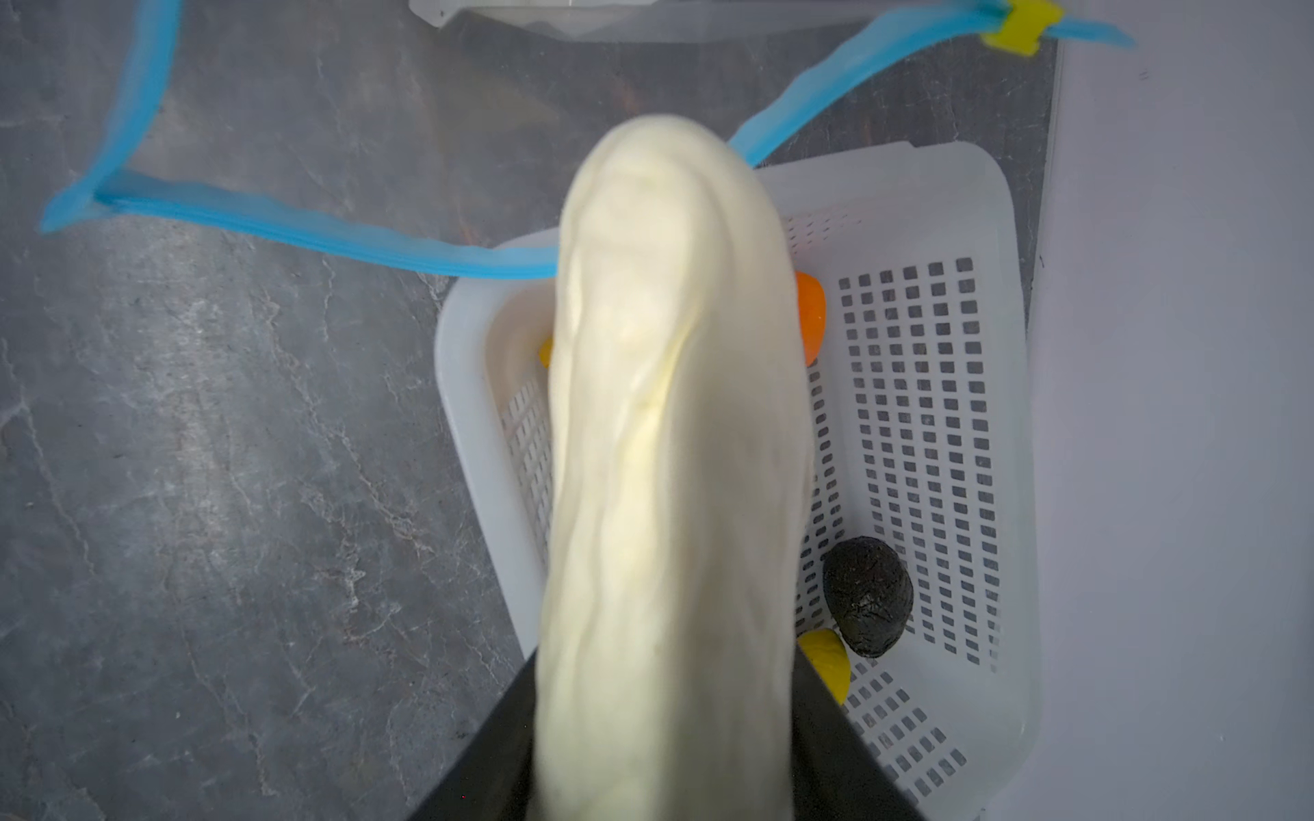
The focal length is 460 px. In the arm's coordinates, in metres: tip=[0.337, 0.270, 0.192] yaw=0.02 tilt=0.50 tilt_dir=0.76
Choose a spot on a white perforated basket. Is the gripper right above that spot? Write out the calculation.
White perforated basket: pixel (942, 220)
Going straight down, the gripper lands at: (659, 658)
Offset right in the picture ≈ 0.192 m
Offset up in the picture ≈ 0.112 m
Picture right, in the arm's axes = (cos(yaw), sin(yaw)) = (cos(0.02), sin(0.02)) = (1.000, 0.020)
Picture up, in the arm's axes = (-sin(yaw), cos(yaw)) = (-0.020, 1.000)
Move = offset right × picture right + offset up × picture up = 0.192 × (1.000, 0.020) + 0.112 × (-0.020, 1.000) = (0.190, 0.116) m
Target = tip + move = (0.337, 0.270) + (0.190, 0.116) = (0.527, 0.386) m
Distance to move = √(0.190² + 0.116²) = 0.223 m
Lined up (within 0.02 m)? 0.223 ≥ 0.02, so no
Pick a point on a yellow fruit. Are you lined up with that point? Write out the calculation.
Yellow fruit: pixel (823, 645)
Going straight down, the gripper lands at: (659, 658)
Offset right in the picture ≈ 0.181 m
Offset up in the picture ≈ -0.140 m, ignoring height (the point only appears above the landing spot because of the viewpoint)
Picture right, in the arm's axes = (cos(yaw), sin(yaw)) = (cos(0.02), sin(0.02)) = (1.000, 0.020)
Picture up, in the arm's axes = (-sin(yaw), cos(yaw)) = (-0.020, 1.000)
Move = offset right × picture right + offset up × picture up = 0.181 × (1.000, 0.020) + (-0.140) × (-0.020, 1.000) = (0.184, -0.136) m
Target = tip + move = (0.337, 0.270) + (0.184, -0.136) = (0.521, 0.134) m
Distance to move = √(0.184² + (-0.136)²) = 0.229 m
Lined up (within 0.02 m)? 0.229 ≥ 0.02, so no
